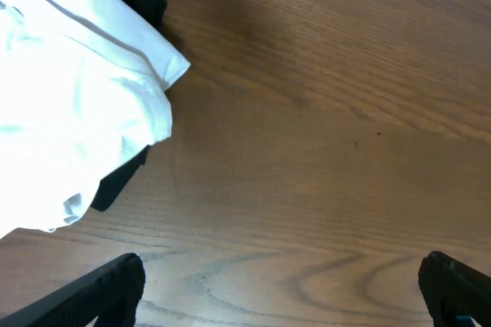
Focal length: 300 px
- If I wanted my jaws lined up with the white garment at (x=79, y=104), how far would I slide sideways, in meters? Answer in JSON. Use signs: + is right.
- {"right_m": -0.148}
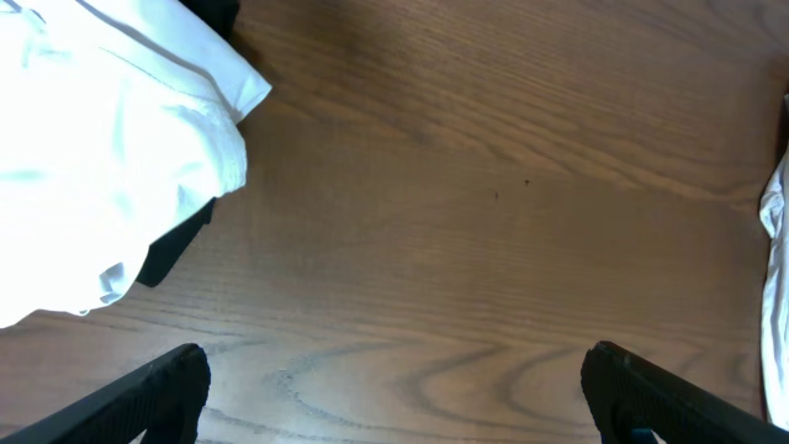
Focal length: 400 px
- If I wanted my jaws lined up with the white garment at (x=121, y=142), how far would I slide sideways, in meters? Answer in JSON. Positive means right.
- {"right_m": -0.148}
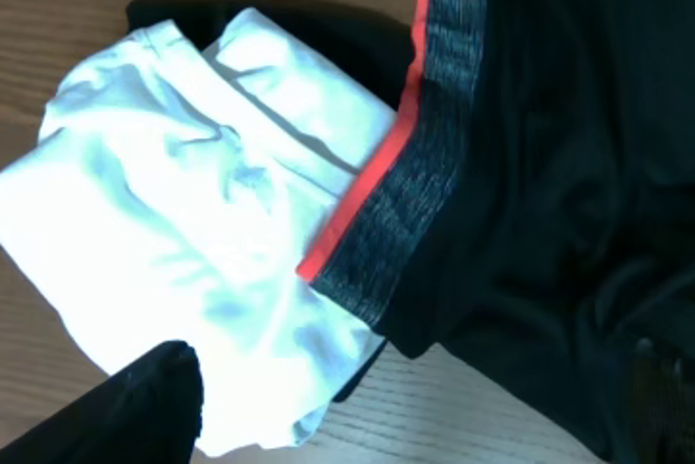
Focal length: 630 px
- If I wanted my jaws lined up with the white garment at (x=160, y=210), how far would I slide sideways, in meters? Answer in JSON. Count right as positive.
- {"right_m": -0.132}
